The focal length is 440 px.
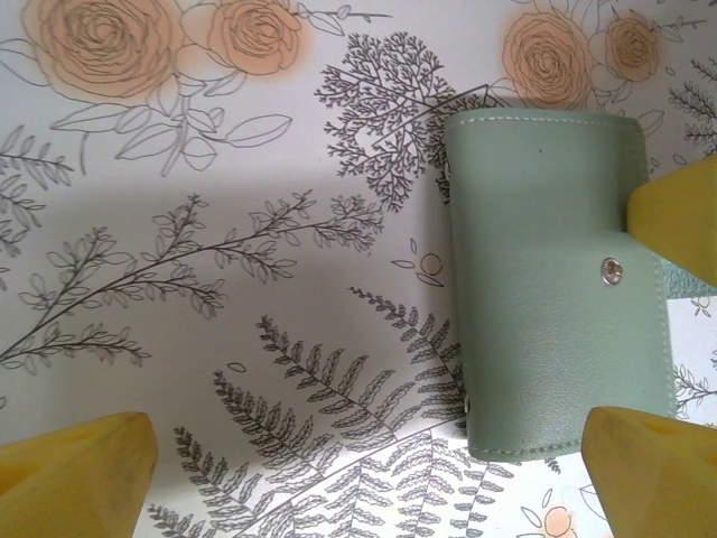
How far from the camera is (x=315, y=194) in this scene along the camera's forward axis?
5.30 inches

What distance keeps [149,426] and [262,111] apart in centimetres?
9.2

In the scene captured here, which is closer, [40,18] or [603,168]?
[40,18]

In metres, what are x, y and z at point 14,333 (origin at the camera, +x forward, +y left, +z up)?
(0.111, 0.090, -0.016)

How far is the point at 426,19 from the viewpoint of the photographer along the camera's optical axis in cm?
14.9

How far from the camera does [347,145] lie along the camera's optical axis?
0.138 metres

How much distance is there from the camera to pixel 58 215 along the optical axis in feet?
0.379

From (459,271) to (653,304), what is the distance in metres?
0.067

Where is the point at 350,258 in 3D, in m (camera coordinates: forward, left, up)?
(0.136, 0.004, 0.004)

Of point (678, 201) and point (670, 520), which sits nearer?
point (670, 520)

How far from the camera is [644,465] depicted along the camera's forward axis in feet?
0.247

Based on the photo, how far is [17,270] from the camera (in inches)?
4.41

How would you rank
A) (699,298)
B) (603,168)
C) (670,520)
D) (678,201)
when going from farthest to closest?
(699,298), (603,168), (678,201), (670,520)

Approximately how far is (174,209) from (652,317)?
0.153 meters

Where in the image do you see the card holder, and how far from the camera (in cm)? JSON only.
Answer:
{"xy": [560, 280], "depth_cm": 13.3}

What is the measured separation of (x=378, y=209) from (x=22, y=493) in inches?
4.23

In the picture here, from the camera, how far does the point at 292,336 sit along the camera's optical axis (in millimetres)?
130

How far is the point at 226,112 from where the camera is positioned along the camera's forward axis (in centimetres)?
12.9
